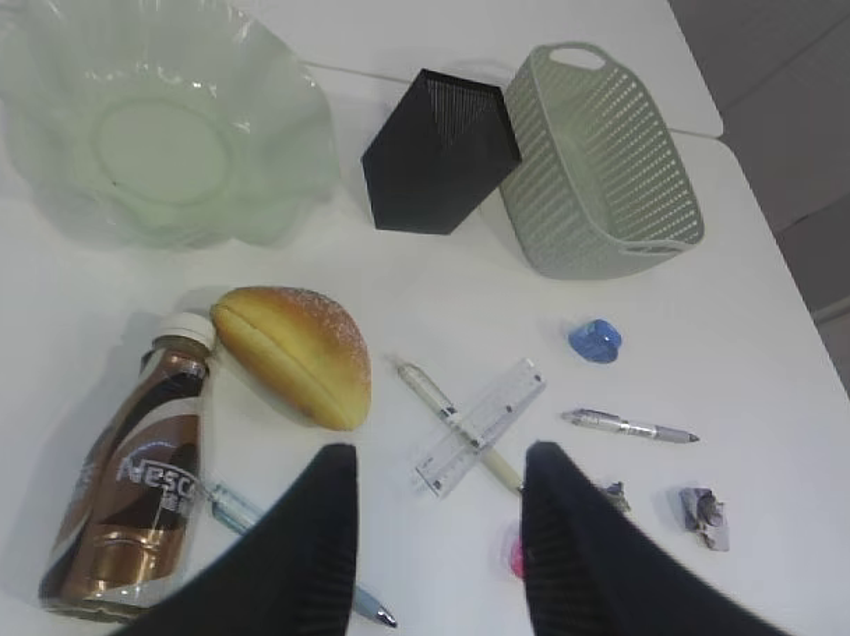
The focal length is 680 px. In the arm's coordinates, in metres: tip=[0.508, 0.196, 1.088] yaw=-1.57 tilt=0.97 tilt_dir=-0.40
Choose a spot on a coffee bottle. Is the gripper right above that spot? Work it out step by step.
Coffee bottle: at (116, 558)
Spot straight below the gripper: (138, 619)
Error right in the image: about -0.023 m
Error up in the image: about 0.021 m
Image right, in the arm's axes = (cos(yaw), sin(yaw)) = (cos(-1.57), sin(-1.57)) = (0.001, -1.000)
Image up, in the arm's axes = (-sin(yaw), cos(yaw)) = (1.000, 0.001)
Move = error right * image right + error up * image up = -0.023 * (0.001, -1.000) + 0.021 * (1.000, 0.001) = (0.021, 0.023) m
New position = tip + move = (0.508, 0.196) + (0.021, 0.023) = (0.529, 0.219) m
Length of the move = sqrt(0.021^2 + 0.023^2) = 0.031 m
Lined up (within 0.02 m)? 0.031 >= 0.02, so no
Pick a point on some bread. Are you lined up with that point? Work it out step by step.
Bread: at (293, 338)
Spot straight below the gripper: (138, 619)
Error right in the image: about 0.046 m
Error up in the image: about 0.150 m
Image right, in the arm's axes = (cos(yaw), sin(yaw)) = (cos(-1.57), sin(-1.57)) = (0.001, -1.000)
Image up, in the arm's axes = (-sin(yaw), cos(yaw)) = (1.000, 0.001)
Move = error right * image right + error up * image up = 0.046 * (0.001, -1.000) + 0.150 * (1.000, 0.001) = (0.150, -0.046) m
New position = tip + move = (0.508, 0.196) + (0.150, -0.046) = (0.658, 0.150) m
Length of the move = sqrt(0.150^2 + (-0.046)^2) = 0.157 m
Lined up (within 0.02 m)? 0.157 >= 0.02, so no
